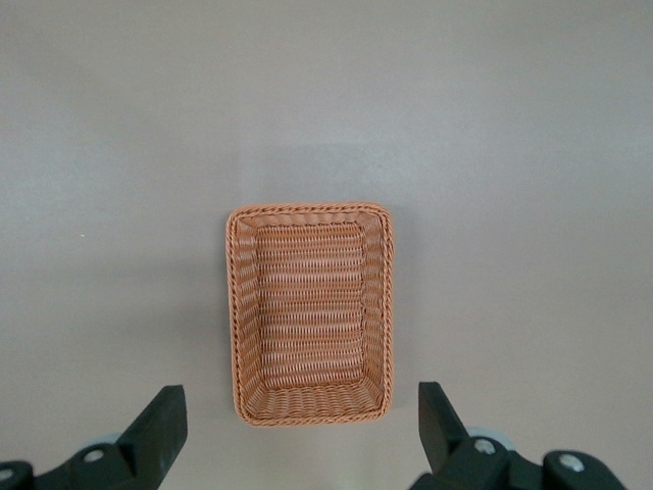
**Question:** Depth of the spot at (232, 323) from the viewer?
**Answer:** 59.5 cm

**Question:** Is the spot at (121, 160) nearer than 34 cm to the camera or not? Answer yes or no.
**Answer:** no

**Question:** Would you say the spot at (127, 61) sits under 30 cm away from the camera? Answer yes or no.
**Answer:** no

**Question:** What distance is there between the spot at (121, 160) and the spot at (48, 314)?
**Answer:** 27.5 cm

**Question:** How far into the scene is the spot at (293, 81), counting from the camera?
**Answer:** 60.1 cm

